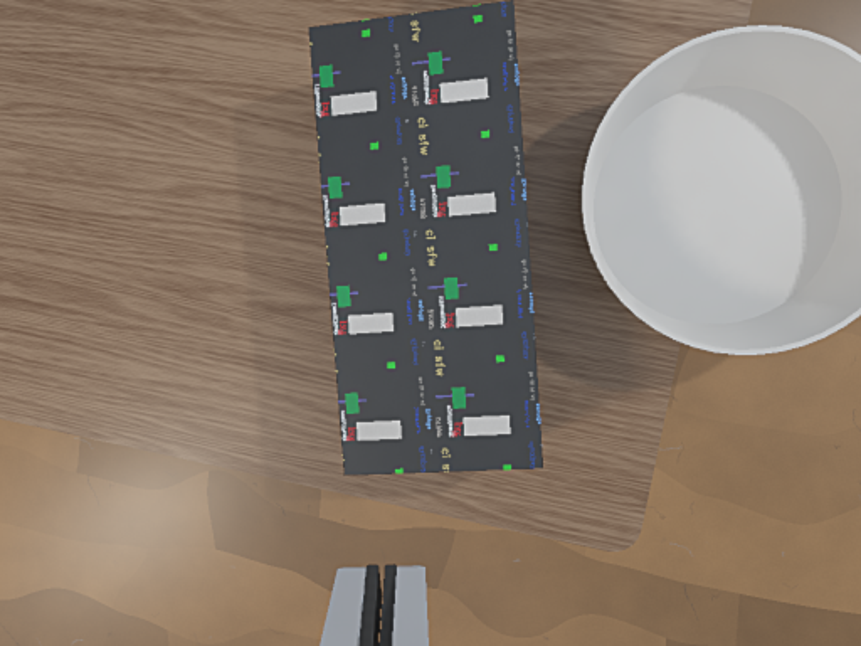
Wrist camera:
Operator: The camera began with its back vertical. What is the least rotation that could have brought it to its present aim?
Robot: About 83 degrees.
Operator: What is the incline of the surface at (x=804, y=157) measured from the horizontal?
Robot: About 0 degrees.
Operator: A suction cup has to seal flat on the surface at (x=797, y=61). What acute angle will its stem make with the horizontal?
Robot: About 14 degrees.
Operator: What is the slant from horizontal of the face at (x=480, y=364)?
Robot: About 0 degrees.
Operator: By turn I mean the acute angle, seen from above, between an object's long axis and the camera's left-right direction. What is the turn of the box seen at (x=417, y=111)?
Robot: About 86 degrees.
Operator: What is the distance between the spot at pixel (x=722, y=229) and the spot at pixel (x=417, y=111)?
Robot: About 0.164 m.
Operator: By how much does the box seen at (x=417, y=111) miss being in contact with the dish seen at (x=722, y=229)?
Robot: About 0.025 m.
